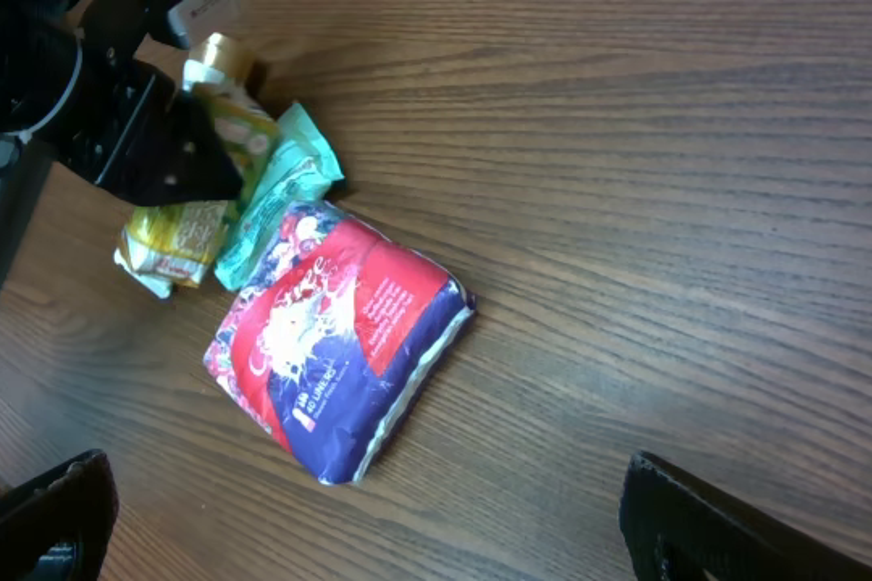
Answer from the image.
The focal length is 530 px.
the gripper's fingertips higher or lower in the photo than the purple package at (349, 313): lower
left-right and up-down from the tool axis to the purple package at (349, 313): 1.0 cm left and 5.9 cm down
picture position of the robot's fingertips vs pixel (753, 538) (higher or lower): higher
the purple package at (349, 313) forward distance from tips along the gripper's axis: 18.1 cm
